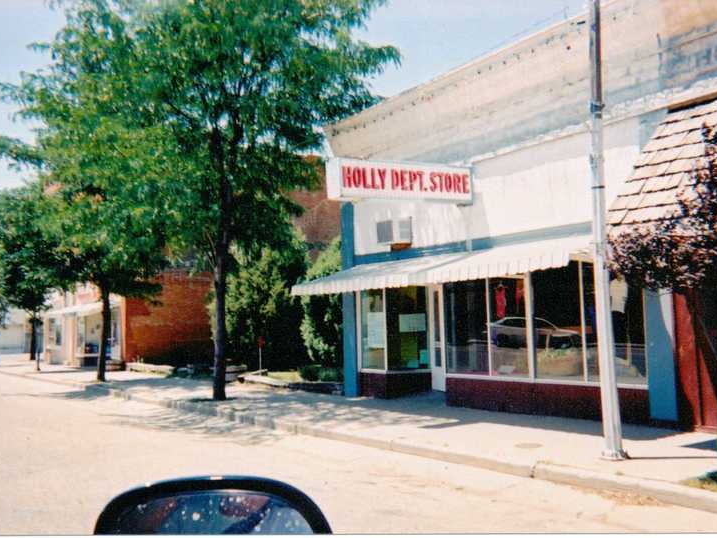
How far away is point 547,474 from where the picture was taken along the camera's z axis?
753 cm

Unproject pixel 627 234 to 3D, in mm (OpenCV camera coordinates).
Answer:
(2826, -362, 6999)

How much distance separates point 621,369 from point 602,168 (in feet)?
12.1

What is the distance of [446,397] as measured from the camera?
13170 millimetres

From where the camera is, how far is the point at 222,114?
1452 centimetres

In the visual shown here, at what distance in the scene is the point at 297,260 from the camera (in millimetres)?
22238

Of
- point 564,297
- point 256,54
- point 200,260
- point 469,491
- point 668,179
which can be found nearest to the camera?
point 469,491

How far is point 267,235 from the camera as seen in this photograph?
16.1 meters

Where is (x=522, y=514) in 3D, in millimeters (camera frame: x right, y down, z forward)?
(1519, 2274, 6188)

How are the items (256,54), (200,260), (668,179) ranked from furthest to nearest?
(200,260)
(256,54)
(668,179)

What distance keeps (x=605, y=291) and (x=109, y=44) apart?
36.5 ft

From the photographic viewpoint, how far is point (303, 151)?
1544 centimetres

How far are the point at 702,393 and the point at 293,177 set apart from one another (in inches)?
380

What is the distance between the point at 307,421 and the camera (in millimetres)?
12063

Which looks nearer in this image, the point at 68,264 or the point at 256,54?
the point at 256,54

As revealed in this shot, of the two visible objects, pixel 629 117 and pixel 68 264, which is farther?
pixel 68 264

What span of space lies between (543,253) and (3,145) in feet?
56.8

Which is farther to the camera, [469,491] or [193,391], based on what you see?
[193,391]

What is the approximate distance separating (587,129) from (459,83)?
300 cm

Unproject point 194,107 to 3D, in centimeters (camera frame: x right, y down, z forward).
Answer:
(-343, -338, 1407)

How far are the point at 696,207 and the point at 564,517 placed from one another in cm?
317

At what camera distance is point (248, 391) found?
17876 millimetres

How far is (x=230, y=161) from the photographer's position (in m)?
15.0
